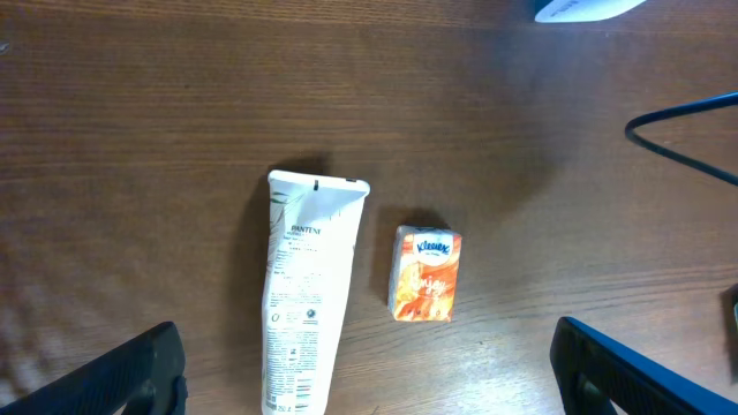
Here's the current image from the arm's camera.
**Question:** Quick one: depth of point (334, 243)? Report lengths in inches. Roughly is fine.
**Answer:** 11 inches

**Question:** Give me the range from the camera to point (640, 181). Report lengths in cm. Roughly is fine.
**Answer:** 38 centimeters

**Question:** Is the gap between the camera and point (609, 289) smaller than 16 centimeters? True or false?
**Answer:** false

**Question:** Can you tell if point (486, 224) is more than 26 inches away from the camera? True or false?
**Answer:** false

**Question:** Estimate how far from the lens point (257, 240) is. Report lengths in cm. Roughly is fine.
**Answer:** 29 centimeters

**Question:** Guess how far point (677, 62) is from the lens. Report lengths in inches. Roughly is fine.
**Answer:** 14 inches

